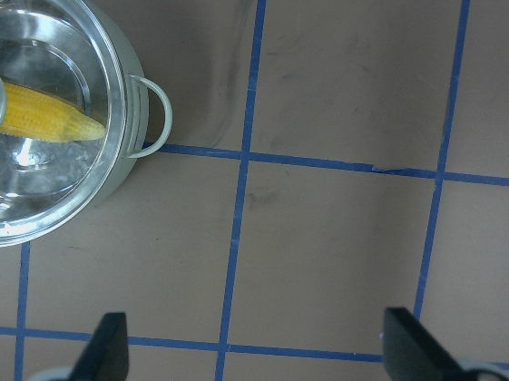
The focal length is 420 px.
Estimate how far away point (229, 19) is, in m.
0.470
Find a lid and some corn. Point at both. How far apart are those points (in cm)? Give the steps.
Lid: pixel (27, 181), depth ≈ 41.0 cm
Corn: pixel (56, 118), depth ≈ 39.1 cm
Offset in the image plane ≈ 7.0 cm
Depth offset = 41.0 - 39.1 = 1.9 cm
Distance = sqrt(offset in the image plane^2 + depth offset^2) = sqrt(7.0^2 + 1.9^2) = 7.3 cm
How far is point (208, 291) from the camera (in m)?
0.502
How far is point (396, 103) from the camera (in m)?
0.488
